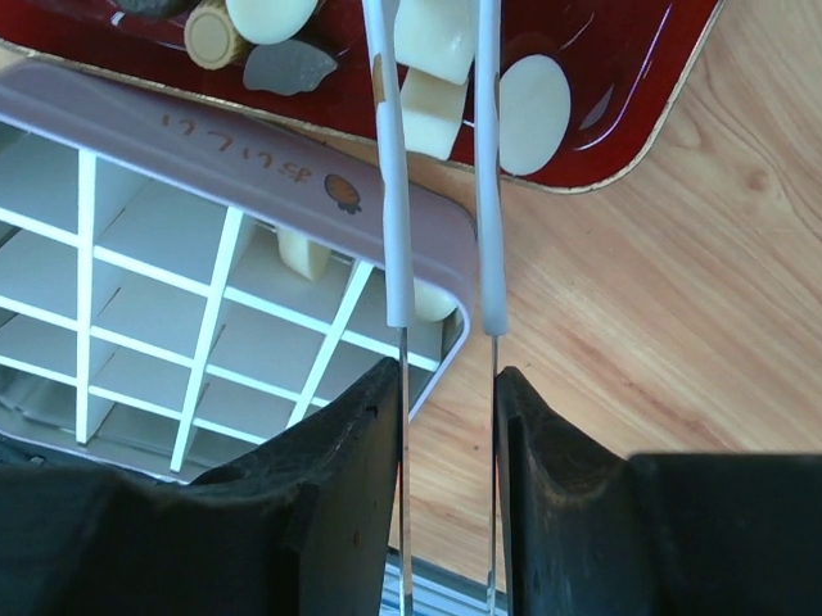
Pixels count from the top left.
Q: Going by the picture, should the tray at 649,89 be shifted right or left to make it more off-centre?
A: right
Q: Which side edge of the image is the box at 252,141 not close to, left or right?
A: right
